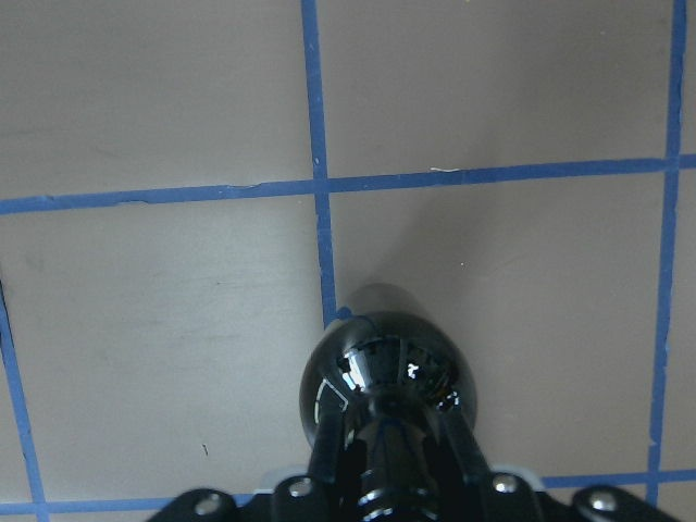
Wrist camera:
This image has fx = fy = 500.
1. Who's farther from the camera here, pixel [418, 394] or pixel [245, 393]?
pixel [245, 393]
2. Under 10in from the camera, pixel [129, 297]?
no
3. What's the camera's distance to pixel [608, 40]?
13.0in
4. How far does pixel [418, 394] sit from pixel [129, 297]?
10.5in
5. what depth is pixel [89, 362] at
14.8in
